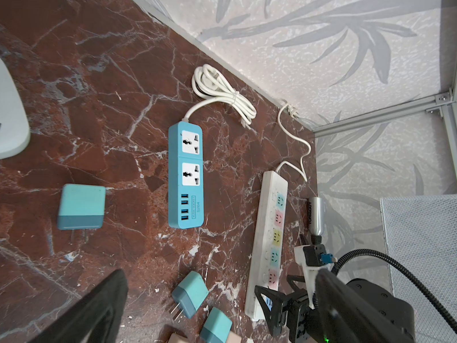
**Question:** If the column index for the blue power strip at 185,217 were accidentally copied from the white square power strip at 265,272, would it be too small or too large, with columns numbered left to right?
**Answer:** Too large

**Question:** If this photo were rotated a quarter turn clockwise, would the white square power strip at 265,272 end up below or above the teal plug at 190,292?
**Answer:** Below

